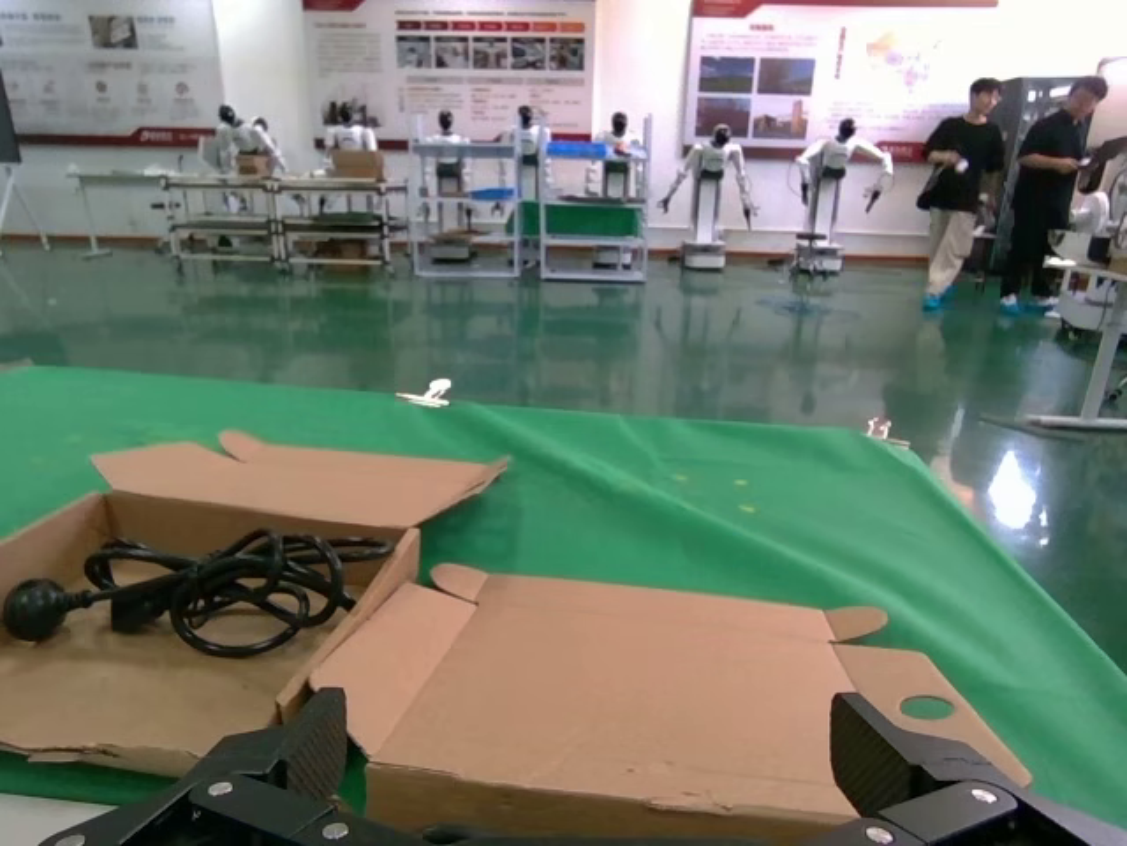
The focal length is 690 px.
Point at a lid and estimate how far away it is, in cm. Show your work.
Pixel: (393, 492)
Opposite edges: (94, 457), (469, 496)
Apparent size = sqrt((469 - 94)^2 + (496 - 457)^2) = 377 px
Actual size: about 30.6 cm
Depth = focal length * actual size / apparent size = 690 * 30.6 / 377 = 56.0 cm
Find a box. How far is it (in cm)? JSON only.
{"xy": [95, 695], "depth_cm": 38.2}
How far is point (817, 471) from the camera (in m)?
0.704
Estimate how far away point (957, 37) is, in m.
5.162
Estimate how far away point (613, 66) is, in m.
5.521
